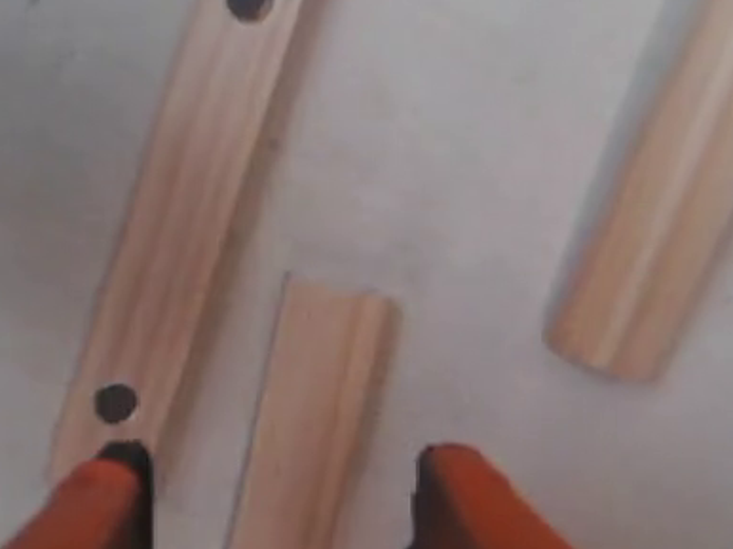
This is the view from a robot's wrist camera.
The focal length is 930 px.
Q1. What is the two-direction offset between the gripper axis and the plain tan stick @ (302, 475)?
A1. right by 2 millimeters, then down by 23 millimeters

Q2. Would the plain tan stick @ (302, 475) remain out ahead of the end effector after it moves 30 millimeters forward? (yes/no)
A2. yes

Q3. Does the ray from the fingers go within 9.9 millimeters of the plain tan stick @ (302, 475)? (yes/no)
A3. no

